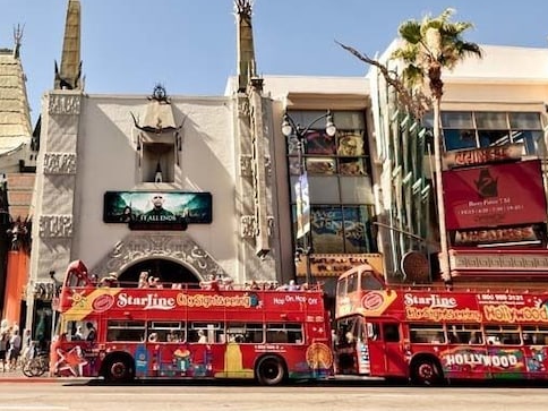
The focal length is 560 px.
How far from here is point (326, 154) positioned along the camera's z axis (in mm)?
32570

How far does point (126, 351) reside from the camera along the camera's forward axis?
18301 millimetres

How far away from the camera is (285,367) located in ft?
62.8

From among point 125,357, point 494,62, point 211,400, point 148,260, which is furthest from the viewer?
point 494,62

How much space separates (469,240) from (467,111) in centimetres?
858

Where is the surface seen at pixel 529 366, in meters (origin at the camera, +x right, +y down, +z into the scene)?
(8.24, 5.21, 20.20)

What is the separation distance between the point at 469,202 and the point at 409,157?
3.71m

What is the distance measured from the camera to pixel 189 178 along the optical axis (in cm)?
3030

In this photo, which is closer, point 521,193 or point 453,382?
point 453,382

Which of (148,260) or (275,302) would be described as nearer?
(275,302)

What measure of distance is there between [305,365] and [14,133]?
4896 centimetres

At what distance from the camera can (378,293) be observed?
2020cm

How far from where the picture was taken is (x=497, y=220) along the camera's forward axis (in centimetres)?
3021

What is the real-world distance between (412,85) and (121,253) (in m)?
16.6

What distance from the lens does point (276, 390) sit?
53.1ft

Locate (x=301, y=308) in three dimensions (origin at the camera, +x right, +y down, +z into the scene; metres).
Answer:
(0.86, 3.47, 19.61)

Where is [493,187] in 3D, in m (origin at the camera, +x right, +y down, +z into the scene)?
(11.04, -1.02, 30.46)

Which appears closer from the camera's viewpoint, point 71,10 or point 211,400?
point 211,400

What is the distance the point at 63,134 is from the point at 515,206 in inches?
936

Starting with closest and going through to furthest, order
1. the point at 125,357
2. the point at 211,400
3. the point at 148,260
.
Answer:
the point at 211,400 < the point at 125,357 < the point at 148,260

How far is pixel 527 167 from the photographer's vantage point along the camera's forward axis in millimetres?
30113

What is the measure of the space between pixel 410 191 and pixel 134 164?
14853 mm

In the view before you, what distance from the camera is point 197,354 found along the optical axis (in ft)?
60.9
